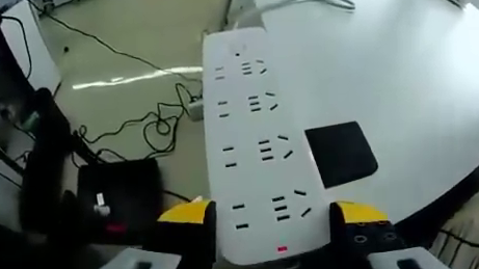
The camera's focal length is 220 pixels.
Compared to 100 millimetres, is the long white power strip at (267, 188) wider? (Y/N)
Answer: N
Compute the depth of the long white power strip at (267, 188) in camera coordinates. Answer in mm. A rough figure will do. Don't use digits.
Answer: One hundred thirty-two millimetres
